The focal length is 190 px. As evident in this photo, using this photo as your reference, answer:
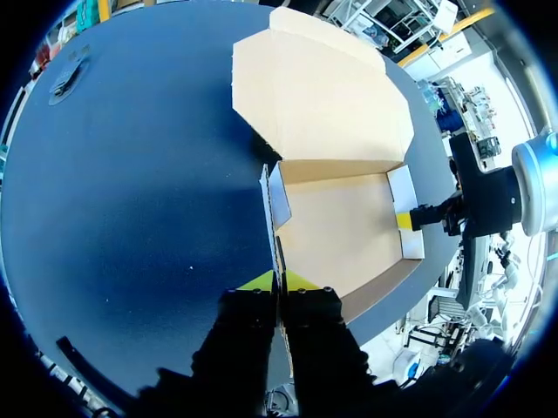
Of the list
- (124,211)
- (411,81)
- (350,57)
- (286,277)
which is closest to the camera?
(286,277)

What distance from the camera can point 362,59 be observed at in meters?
0.155

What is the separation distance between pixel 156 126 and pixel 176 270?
0.133 m

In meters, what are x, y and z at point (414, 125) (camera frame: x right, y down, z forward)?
(0.324, -0.190, 0.328)

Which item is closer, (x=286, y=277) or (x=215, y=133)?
(x=286, y=277)

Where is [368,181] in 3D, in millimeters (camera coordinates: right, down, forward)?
(112, -29, 216)

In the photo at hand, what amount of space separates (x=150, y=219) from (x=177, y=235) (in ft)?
0.092

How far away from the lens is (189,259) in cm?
13.3

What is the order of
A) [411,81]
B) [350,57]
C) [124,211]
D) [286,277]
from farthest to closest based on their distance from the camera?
1. [411,81]
2. [350,57]
3. [124,211]
4. [286,277]

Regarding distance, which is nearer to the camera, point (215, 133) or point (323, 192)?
point (215, 133)

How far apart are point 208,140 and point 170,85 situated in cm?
9.0

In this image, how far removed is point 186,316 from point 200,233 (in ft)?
0.253

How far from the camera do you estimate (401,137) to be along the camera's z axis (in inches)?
7.50

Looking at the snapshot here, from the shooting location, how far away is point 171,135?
0.140m

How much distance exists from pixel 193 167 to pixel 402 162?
24.6 cm

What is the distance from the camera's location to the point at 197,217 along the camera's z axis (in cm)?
14.1

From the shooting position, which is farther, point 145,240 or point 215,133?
point 215,133

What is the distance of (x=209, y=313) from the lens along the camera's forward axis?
0.131 m

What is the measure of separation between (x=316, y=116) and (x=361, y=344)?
0.288m

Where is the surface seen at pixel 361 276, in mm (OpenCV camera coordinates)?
(96, 86, 191)

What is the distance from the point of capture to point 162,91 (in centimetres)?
13.9

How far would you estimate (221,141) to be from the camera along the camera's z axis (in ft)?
0.517

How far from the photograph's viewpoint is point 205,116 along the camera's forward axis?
6.08 inches
